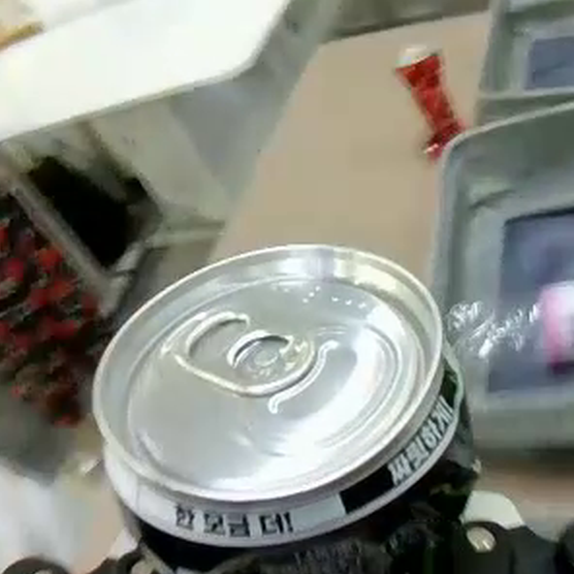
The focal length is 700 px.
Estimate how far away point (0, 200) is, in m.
1.461
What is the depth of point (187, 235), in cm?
242.2
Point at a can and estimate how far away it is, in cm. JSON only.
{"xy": [280, 414], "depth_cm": 9.8}
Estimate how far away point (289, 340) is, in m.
0.109
